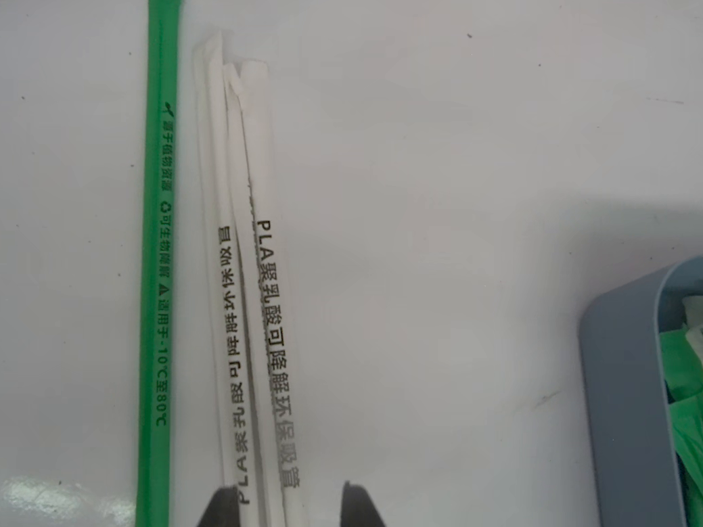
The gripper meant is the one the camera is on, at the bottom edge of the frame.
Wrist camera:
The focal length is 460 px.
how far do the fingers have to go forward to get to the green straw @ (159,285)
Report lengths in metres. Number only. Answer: 0.083
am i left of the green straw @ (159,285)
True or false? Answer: false
